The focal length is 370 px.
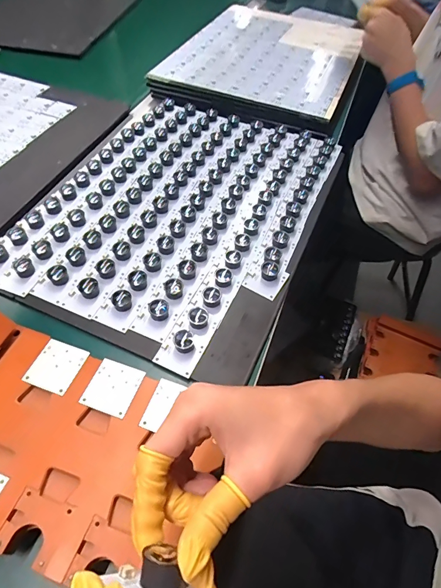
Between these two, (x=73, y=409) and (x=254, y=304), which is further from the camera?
(x=254, y=304)

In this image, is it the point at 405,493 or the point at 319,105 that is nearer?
the point at 405,493

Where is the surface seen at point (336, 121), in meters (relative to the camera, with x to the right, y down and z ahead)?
(0.220, -0.325, 0.699)

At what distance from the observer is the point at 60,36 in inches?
50.60

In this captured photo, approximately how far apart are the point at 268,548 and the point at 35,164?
0.606 m

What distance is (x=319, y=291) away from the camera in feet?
3.609

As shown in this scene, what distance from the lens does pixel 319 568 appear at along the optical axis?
0.391 meters

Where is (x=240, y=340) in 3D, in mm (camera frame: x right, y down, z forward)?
(23, 52, 416)

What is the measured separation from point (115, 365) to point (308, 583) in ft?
1.007

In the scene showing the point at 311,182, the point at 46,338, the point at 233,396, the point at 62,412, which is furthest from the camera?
the point at 311,182

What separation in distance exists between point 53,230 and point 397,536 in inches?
21.23

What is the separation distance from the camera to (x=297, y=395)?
0.242 m

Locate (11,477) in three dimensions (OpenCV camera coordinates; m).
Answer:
(-0.168, 0.147, 0.297)

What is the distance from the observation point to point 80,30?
4.116 ft

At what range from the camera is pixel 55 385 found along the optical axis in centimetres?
34.2

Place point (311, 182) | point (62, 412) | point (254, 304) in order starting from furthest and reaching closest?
point (311, 182)
point (254, 304)
point (62, 412)

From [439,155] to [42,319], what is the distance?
68.8cm

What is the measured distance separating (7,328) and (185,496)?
0.249 meters

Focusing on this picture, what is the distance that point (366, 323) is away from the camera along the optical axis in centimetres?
107.8

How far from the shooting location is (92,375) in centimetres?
35.1

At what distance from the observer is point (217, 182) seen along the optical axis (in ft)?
1.890

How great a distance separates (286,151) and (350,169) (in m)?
0.328

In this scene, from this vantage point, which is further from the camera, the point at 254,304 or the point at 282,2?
the point at 282,2
